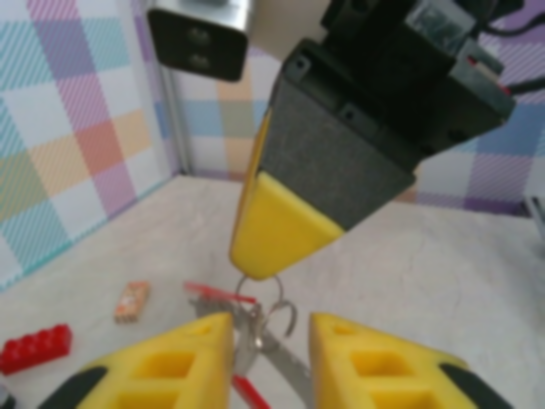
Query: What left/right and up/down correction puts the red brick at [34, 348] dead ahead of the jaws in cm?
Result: 26 cm to the left and 23 cm down
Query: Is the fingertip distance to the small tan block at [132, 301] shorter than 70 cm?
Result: yes
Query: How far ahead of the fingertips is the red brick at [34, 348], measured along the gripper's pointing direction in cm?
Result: 19 cm
